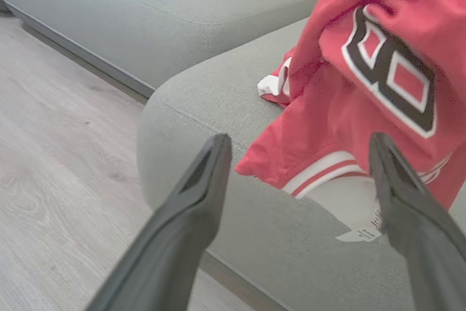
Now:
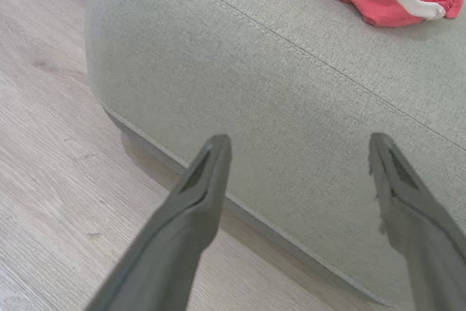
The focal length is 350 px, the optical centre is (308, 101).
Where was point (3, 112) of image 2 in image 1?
[87, 217]
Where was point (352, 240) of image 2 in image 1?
[327, 306]
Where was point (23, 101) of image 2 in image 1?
[101, 207]
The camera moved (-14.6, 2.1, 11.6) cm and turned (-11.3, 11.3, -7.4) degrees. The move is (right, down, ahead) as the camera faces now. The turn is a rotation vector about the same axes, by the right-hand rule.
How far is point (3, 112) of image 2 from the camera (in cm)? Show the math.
Match in image 1: (87, 217)
Lens distortion: too large to triangulate
Depth by eye ≈ 52.5 cm
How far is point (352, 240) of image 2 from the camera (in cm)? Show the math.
Match in image 1: (327, 306)
Lens distortion: small
Without the rotation = (327, 306) rotated by (11.3, -11.3, 7.4) degrees = (238, 221)
Parallax in x = 238 - 352 = -114 px
Pixels from centre = 238 - 308 = -70 px
Depth = (focal length × move right - pixels from centre × move ahead) / parallax = (350 × (-14.6) - (-70) × 11.6) / (-114) = (-5110 - (-812)) / (-114) = -4298 / (-114) = 37.7 cm
